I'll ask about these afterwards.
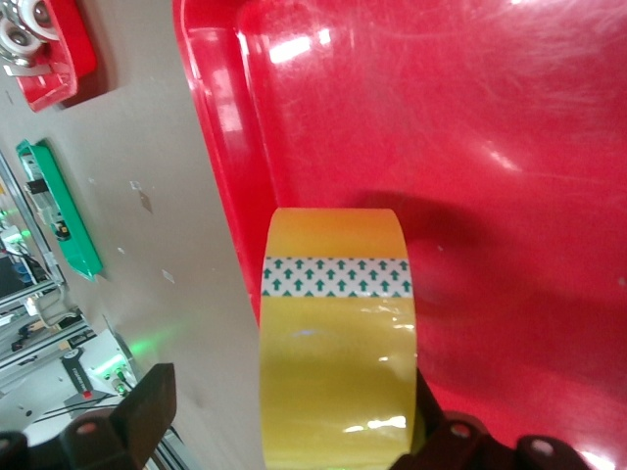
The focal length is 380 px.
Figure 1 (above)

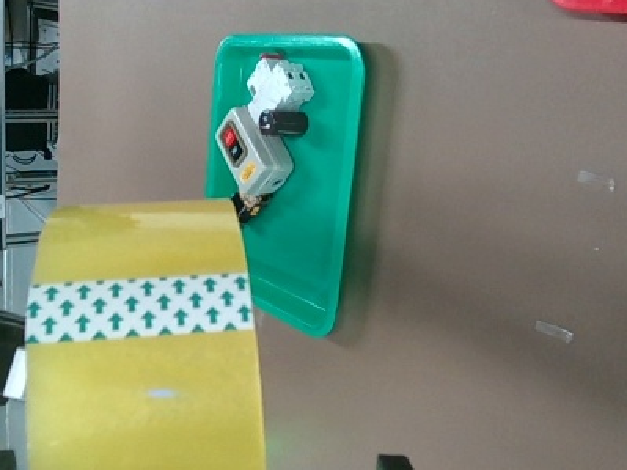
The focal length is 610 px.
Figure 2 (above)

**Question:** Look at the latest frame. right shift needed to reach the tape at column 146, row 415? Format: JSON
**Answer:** {"result": false}

